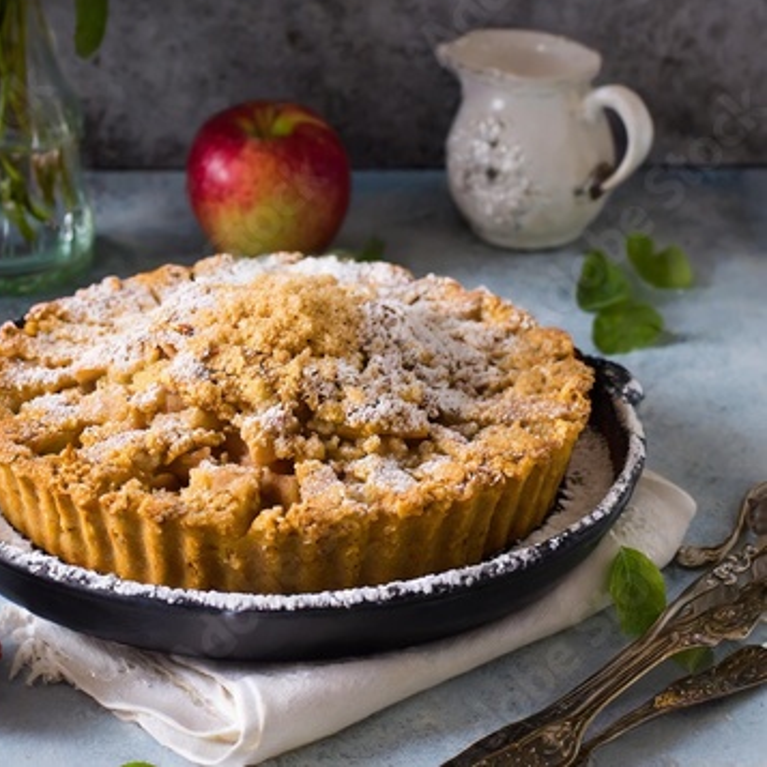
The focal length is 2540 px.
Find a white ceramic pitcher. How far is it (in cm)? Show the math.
Location: (536, 136)
Opposite edges: (514, 31), (557, 245)
Size in the image = √((557 − 514)² + (245 − 31)²) = 218 px
Physical size ≈ 10.9 cm
Distance = focal length × physical size / size in the image = 2540 × 10.9 / 218 = 127.0 cm
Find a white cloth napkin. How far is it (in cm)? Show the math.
Location: (323, 686)
Opposite edges: (13, 673), (671, 557)
Size in the image = √((671 − 13)² + (673 − 557)²) = 668 px
Physical size ≈ 24.3 cm
Distance = focal length × physical size / size in the image = 2540 × 24.3 / 668 = 92.4 cm
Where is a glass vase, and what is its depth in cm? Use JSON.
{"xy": [1, 157], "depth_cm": 119.9}
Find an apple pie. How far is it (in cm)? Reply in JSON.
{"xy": [278, 422], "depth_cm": 94.7}
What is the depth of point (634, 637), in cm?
95.6
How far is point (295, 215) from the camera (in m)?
1.25
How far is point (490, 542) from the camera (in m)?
0.95
